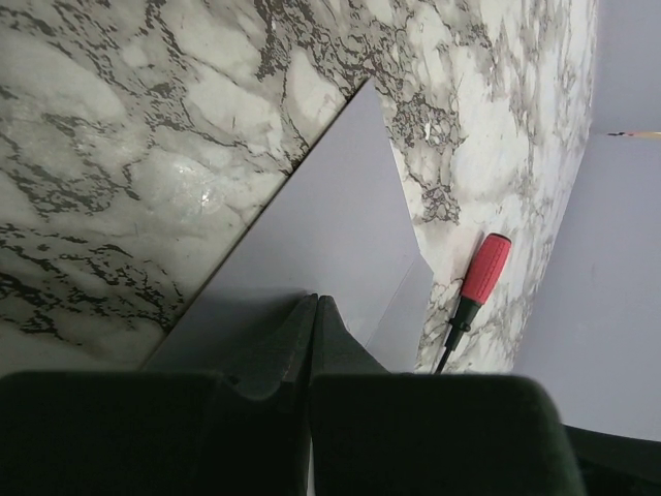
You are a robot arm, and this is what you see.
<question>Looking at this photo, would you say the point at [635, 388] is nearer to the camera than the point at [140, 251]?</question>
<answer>nope</answer>
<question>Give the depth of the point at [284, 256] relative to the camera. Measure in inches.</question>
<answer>5.3 inches from the camera.</answer>
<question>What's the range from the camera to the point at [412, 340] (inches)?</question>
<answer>About 10.2 inches from the camera.</answer>
